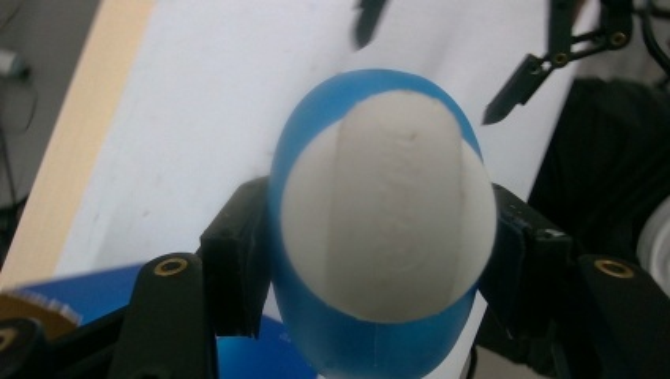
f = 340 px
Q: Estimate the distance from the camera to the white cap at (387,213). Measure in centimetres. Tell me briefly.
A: Around 7 cm.
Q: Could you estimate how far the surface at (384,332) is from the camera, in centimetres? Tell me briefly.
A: 8 cm, roughly.
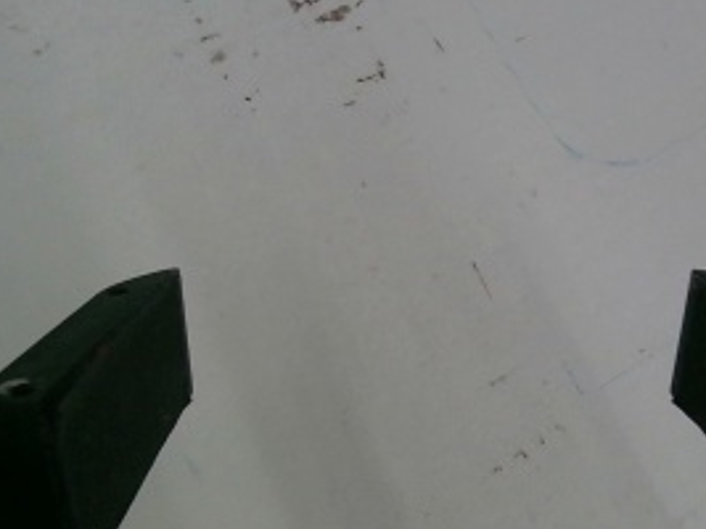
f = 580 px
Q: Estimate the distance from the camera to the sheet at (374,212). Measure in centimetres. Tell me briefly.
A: Around 23 cm.
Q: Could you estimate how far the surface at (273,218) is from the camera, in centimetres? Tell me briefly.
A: 22 cm, roughly.
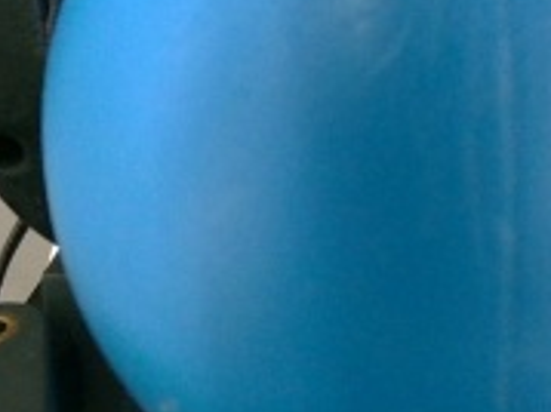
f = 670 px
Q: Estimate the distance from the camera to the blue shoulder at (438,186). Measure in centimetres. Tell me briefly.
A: Around 5 cm.
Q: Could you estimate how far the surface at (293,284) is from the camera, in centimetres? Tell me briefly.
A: 6 cm, roughly.
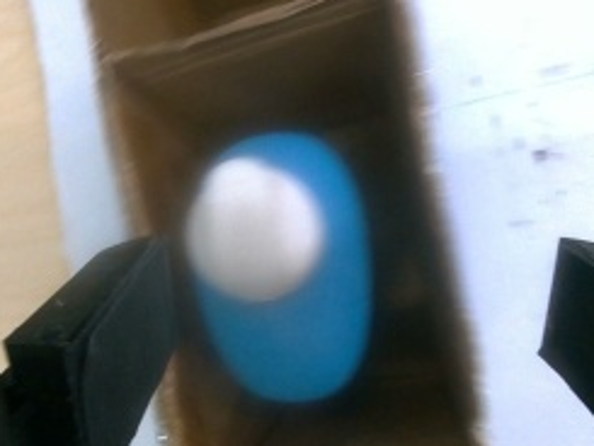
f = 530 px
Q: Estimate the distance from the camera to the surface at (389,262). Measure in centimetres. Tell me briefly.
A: Around 30 cm.
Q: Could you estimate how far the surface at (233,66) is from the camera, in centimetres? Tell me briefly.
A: 19 cm, roughly.
